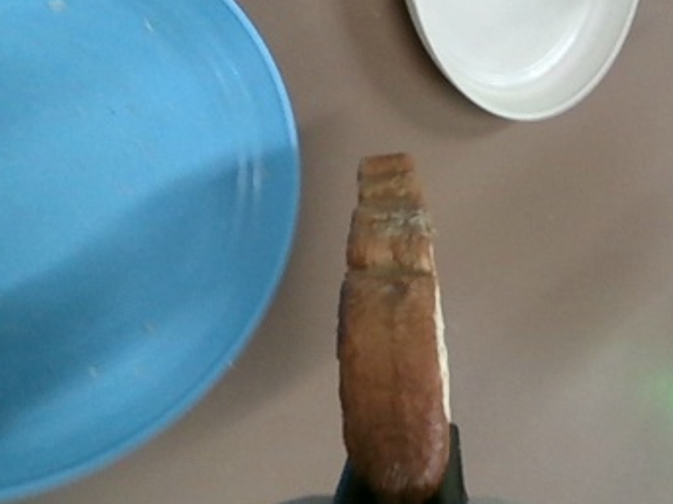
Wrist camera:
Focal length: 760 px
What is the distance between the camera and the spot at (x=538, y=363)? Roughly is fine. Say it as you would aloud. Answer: five hundred thirty-three millimetres
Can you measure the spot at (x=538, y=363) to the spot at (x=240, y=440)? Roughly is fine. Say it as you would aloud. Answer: two hundred thirty-nine millimetres
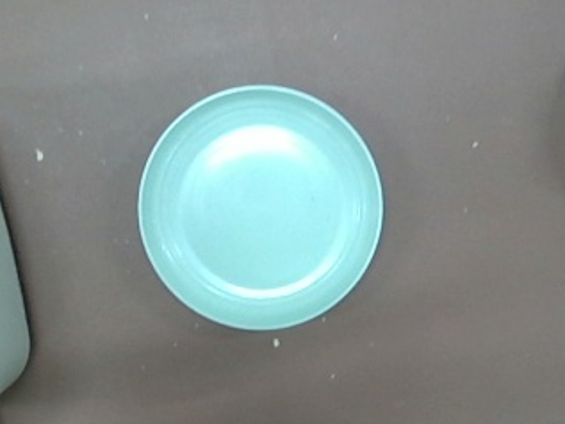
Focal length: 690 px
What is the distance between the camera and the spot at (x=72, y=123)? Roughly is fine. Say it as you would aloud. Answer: five hundred eighty millimetres
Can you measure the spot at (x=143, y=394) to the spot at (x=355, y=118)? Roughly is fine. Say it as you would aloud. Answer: three hundred one millimetres
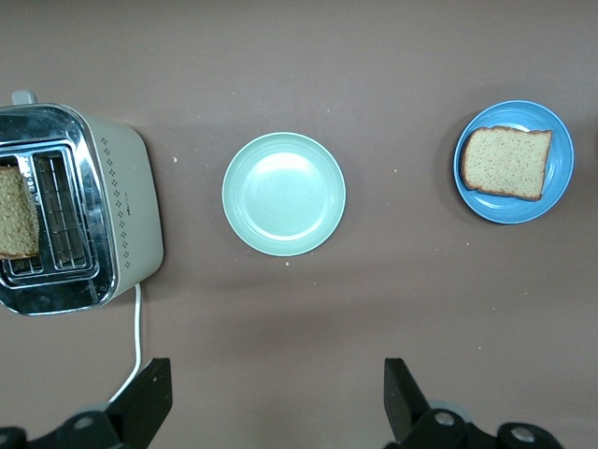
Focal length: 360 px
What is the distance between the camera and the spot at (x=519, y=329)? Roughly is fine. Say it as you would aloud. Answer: six hundred fifty-one millimetres
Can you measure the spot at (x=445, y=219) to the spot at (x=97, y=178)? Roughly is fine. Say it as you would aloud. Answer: five hundred twenty-eight millimetres
